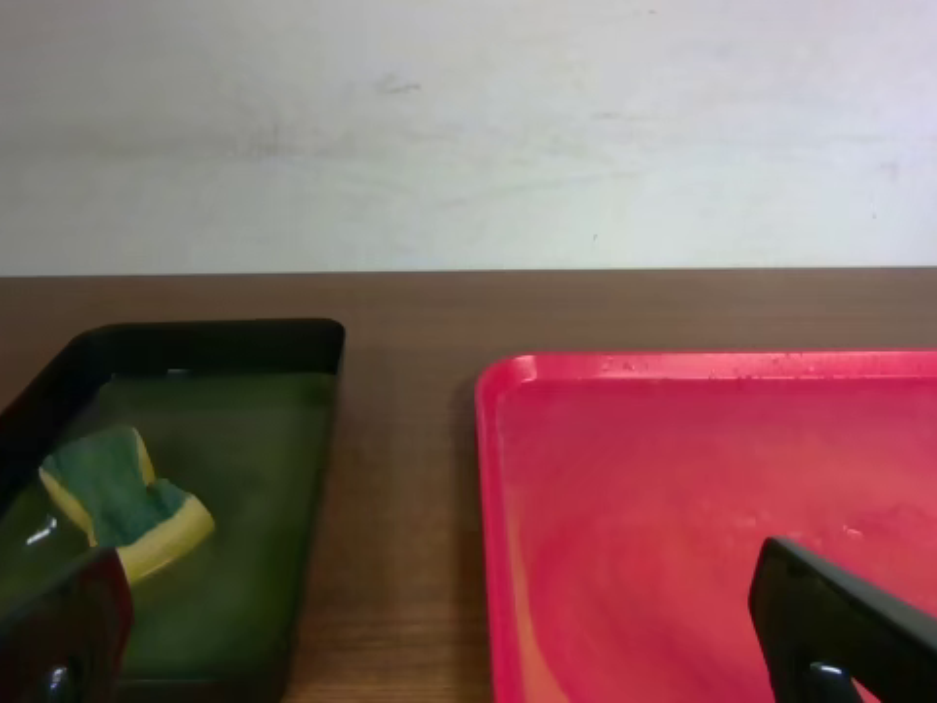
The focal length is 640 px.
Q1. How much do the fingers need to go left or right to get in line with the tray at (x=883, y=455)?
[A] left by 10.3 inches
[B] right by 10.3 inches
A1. B

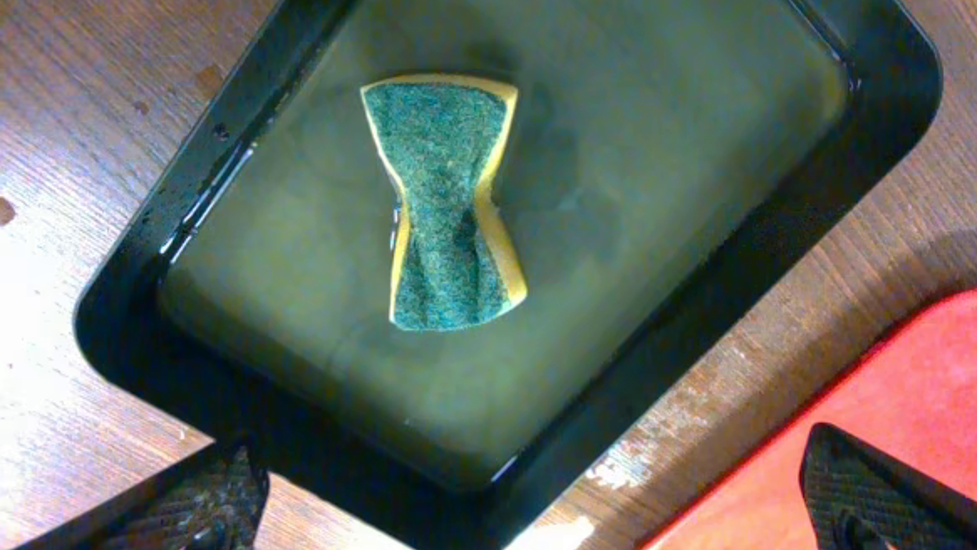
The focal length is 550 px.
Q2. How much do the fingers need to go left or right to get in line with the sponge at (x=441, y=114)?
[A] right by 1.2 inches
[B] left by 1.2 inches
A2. B

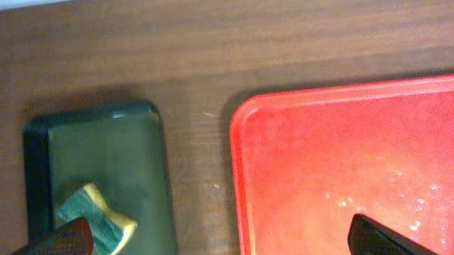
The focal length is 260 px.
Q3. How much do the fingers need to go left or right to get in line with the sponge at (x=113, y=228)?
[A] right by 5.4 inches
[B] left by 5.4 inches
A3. B

